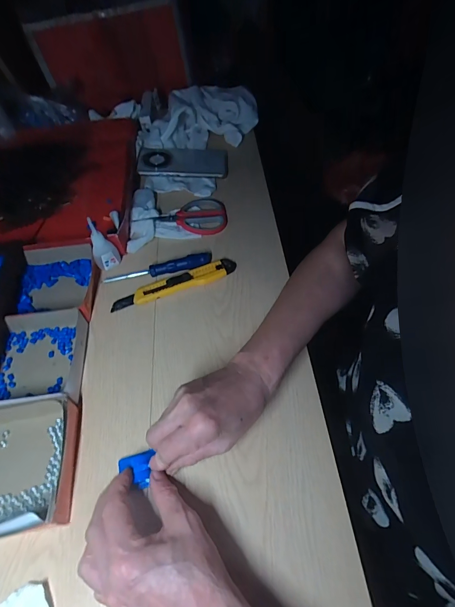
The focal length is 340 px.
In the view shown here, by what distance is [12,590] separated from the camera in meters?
0.298

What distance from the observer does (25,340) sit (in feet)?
1.451

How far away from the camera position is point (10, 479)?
1.151 ft

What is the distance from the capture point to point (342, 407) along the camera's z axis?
0.458 metres

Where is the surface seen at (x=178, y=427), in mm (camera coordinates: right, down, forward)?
(-44, 110, 300)

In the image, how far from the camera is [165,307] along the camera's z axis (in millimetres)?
453

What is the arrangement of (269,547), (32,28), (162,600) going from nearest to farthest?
1. (162,600)
2. (269,547)
3. (32,28)

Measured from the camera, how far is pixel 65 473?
338mm

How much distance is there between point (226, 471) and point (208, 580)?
4.05 inches

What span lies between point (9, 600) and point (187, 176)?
590 mm

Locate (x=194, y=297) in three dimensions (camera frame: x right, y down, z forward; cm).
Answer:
(-4.5, -0.9, 46.7)

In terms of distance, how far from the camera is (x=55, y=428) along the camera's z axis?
14.76 inches

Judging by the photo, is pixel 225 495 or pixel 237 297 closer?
pixel 225 495

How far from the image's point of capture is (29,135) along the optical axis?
2.184 feet

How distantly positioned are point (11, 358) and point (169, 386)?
0.698 ft

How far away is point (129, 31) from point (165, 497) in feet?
2.854

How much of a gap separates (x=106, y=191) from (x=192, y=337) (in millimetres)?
344

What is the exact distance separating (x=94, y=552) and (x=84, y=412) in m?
0.150

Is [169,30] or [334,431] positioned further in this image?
[169,30]

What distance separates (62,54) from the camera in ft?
2.371

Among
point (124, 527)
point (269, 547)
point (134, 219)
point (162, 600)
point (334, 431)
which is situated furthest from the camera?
point (134, 219)

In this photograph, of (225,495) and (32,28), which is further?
(32,28)

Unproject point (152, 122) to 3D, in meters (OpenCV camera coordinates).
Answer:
(-0.151, -0.364, 0.676)
